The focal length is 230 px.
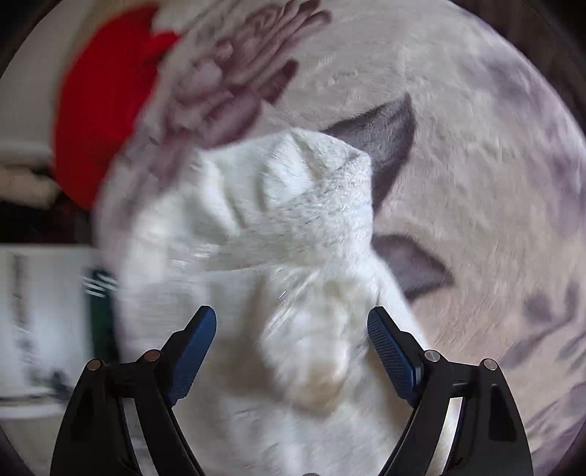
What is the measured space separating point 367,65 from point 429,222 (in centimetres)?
18.1

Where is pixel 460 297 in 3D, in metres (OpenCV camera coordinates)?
(0.131, 0.035, 0.146)

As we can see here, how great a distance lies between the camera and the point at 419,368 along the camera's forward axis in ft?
0.219

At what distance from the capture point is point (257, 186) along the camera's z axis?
0.243 meters

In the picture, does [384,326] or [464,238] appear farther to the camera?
[464,238]

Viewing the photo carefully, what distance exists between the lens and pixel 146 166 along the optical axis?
1.421 feet

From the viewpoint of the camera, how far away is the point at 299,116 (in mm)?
223

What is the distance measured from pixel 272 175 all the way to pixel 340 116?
93 mm

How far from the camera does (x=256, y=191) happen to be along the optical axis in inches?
9.61

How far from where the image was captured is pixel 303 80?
0.723ft

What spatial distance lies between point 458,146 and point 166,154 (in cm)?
47.2

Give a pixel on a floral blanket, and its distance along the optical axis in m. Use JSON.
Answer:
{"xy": [476, 154], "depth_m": 0.134}

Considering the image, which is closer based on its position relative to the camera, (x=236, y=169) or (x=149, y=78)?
(x=236, y=169)

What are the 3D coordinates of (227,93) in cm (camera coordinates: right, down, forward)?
(-10.6, -25.1, 29.2)

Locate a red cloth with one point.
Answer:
(95, 109)

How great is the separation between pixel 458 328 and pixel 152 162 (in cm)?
58.3

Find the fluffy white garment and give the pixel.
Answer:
[293,219]

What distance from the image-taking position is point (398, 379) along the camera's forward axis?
72 mm

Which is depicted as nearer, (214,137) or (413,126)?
(413,126)

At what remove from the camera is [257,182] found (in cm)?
24.3
